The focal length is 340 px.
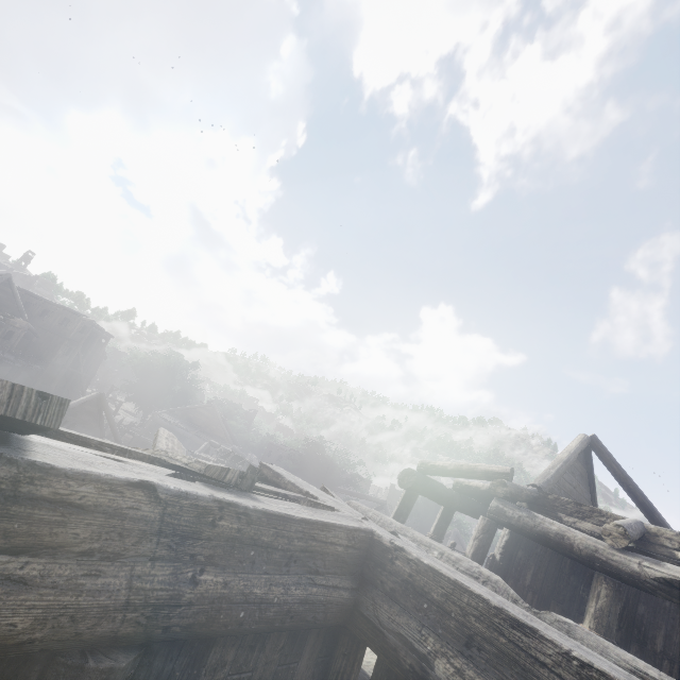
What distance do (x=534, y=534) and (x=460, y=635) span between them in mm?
5904

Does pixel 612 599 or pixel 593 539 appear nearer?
pixel 612 599

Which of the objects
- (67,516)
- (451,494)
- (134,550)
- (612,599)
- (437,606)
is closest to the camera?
(67,516)

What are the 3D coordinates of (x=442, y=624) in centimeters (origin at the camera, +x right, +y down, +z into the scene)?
(78, 217, 260)

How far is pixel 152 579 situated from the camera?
1875 mm

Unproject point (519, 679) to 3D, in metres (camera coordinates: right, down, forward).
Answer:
(1.16, 2.19, 2.20)

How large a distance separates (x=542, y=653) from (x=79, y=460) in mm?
3029

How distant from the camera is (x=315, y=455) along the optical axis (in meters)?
42.7

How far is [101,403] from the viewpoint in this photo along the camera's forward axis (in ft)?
85.0

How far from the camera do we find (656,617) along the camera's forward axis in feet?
22.7

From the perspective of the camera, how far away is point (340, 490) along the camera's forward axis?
2805 cm

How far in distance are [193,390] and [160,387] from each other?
4991 mm

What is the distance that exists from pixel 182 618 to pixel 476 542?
7.59m

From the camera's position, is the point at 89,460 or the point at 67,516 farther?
the point at 89,460

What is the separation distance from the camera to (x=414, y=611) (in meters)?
2.76

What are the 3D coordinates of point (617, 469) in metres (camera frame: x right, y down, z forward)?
(10.29, 4.78, 12.59)

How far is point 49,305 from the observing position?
37.3 m

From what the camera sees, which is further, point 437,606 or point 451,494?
point 451,494

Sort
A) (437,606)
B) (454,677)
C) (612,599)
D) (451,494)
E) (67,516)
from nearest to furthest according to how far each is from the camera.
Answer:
(67,516) < (454,677) < (437,606) < (612,599) < (451,494)

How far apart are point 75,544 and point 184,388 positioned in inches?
2170

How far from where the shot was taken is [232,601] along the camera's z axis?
2.19 metres

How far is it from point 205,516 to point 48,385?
50.2 meters

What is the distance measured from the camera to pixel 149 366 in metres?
47.9
